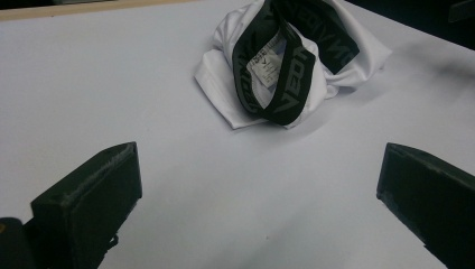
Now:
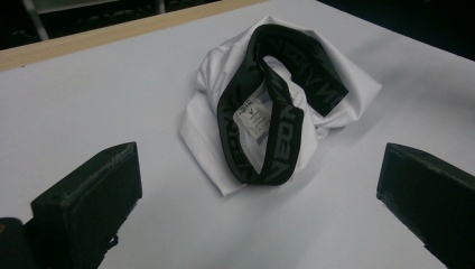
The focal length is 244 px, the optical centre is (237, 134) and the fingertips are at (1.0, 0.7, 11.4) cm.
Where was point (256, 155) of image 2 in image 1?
[266, 100]
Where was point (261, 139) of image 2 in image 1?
[272, 87]
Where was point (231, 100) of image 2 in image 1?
[246, 47]
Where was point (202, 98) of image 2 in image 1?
[218, 53]
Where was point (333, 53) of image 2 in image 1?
[346, 16]
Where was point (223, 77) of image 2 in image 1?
[240, 28]
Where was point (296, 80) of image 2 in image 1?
[309, 37]
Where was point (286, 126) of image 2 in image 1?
[298, 64]
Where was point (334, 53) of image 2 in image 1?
[347, 16]
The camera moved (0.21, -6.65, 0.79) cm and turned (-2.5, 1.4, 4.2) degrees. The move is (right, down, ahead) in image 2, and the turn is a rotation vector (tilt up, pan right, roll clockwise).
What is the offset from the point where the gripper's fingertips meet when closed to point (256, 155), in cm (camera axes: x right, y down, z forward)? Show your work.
In image 1: (266, 100)
Lens distortion: small
Corrected for the turn = (266, 100) rotated by (2.5, -1.4, -4.2) degrees = (257, 87)
Parallax in y = 87 - 155 = -68 px
Pixels from centre = 87 - 134 = -47 px
Depth = (focal length * move down - pixels from centre * move ahead) / parallax = (244 * (-6.65) - (-47) * 0.79) / (-68) = (-1622.6 - (-37.13)) / (-68) = -1585.47 / (-68) = 23.3 cm
Right of the camera = (x - centre x) * depth / focal length = (256 - 237) * 23.3 / 244 = 1.8 cm
Down from the camera = (y - centre y) * depth / focal length = (155 - 134) * 23.3 / 244 = 2.0 cm
From the fingertips = (right, down, depth) - fingertips = (1.8, 2.0, 23.3) - (1.0, 0.7, 11.4) = (0.8, 1.3, 11.9) cm
Between the fingers? no
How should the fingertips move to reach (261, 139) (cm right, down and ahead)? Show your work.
In image 1: (272, 87)
Lens distortion: small
Corrected for the turn = (272, 87) rotated by (2.5, -1.4, -4.2) degrees = (262, 74)
Parallax in y = 74 - 139 = -65 px
Pixels from centre = 74 - 134 = -60 px
Depth = (focal length * move down - pixels from centre * move ahead) / parallax = (244 * (-6.65) - (-60) * 0.79) / (-65) = (-1622.6 - (-47.4)) / (-65) = -1575.2 / (-65) = 24.2 cm
Right of the camera = (x - centre x) * depth / focal length = (261 - 237) * 24.2 / 244 = 2.4 cm
Down from the camera = (y - centre y) * depth / focal length = (139 - 134) * 24.2 / 244 = 0.5 cm
From the fingertips = (right, down, depth) - fingertips = (2.4, 0.5, 24.2) - (1.0, 0.7, 11.4) = (1.4, -0.2, 12.8) cm
Between the fingers? no
